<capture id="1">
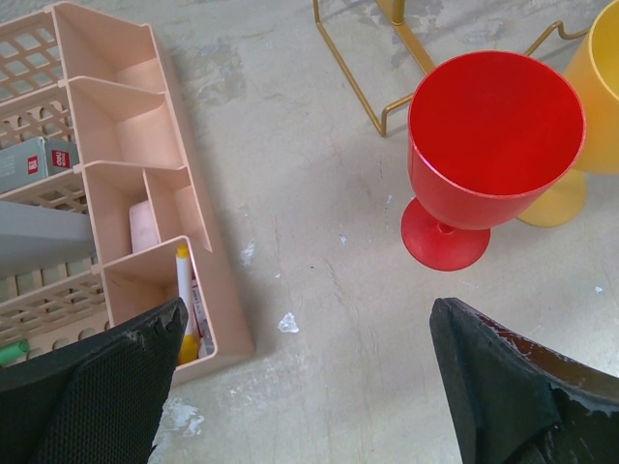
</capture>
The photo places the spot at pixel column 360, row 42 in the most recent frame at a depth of 42 cm.
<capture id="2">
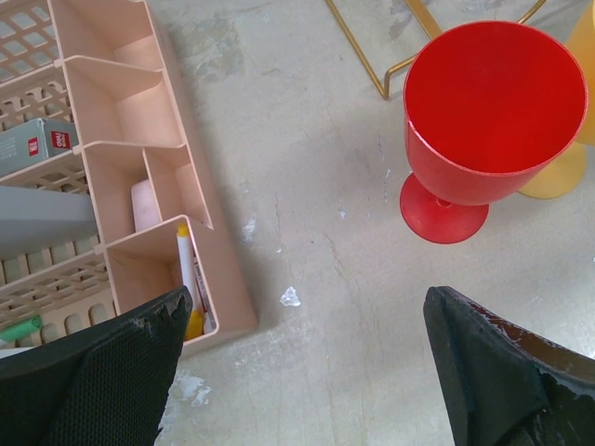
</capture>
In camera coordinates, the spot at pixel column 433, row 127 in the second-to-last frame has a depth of 24 cm.
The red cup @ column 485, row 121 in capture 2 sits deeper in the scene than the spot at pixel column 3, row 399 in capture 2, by 17 cm.
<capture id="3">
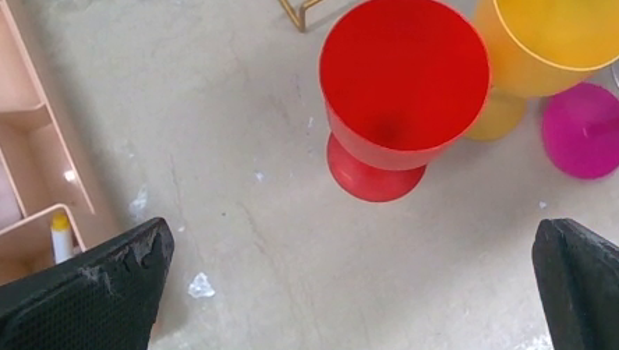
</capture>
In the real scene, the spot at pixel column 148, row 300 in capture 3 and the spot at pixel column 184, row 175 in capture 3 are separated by 31 cm, point to point.
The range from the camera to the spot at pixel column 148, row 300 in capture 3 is 14 cm.
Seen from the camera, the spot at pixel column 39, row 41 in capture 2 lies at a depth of 42 cm.
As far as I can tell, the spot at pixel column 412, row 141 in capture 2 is 19 cm from the camera.
